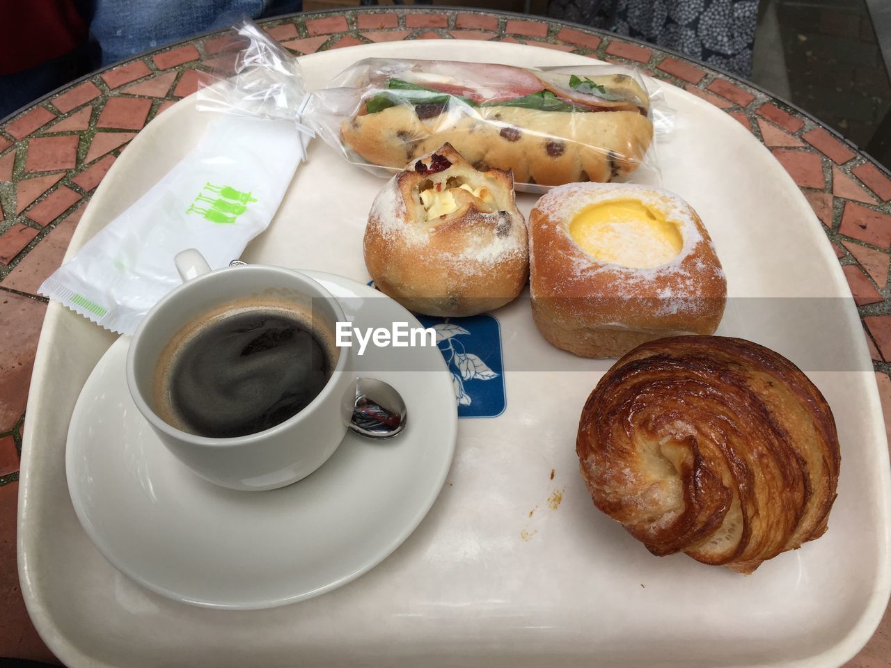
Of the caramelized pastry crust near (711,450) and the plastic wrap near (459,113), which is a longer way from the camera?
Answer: the plastic wrap
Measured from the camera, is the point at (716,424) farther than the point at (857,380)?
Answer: no
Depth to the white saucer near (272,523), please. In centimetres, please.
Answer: approximately 28.0 cm
